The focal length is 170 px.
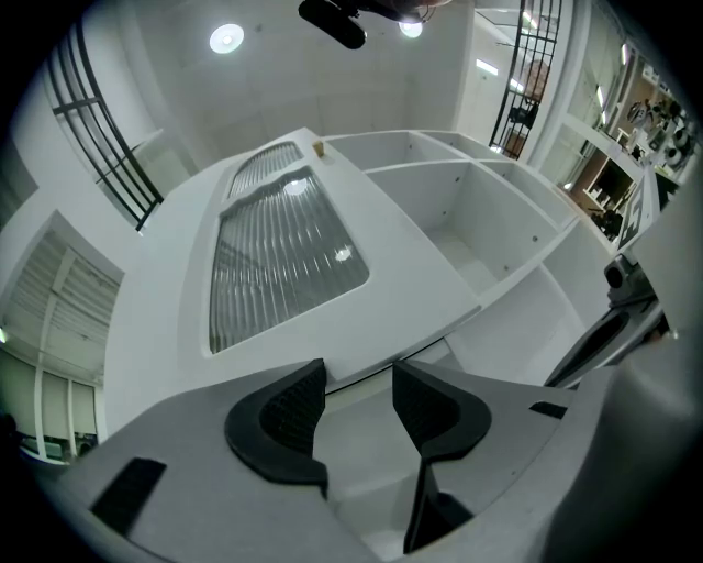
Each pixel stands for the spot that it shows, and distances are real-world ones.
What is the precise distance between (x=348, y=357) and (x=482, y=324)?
17.34 inches

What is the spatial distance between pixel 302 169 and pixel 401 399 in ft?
0.863

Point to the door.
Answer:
[286,258]

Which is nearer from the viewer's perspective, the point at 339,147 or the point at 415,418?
the point at 415,418

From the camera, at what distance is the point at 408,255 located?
11.7 centimetres

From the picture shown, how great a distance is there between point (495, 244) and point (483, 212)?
101mm

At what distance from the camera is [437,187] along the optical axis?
0.401 metres

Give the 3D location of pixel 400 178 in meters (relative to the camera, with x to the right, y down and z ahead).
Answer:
(0.104, -0.236, 0.341)

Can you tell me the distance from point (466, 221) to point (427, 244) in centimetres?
49.7

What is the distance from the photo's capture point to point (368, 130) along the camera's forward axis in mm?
2288

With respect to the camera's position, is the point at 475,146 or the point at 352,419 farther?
the point at 475,146

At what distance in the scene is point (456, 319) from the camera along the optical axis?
9.9 cm

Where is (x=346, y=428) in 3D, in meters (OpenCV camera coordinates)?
(-0.018, 0.301, 0.272)

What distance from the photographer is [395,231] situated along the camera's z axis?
0.126 metres

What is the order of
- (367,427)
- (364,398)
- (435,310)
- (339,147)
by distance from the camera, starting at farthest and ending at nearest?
(339,147)
(367,427)
(364,398)
(435,310)

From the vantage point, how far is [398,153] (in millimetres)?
567

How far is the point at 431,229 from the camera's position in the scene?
54.0 centimetres

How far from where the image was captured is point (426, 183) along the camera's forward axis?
0.376m
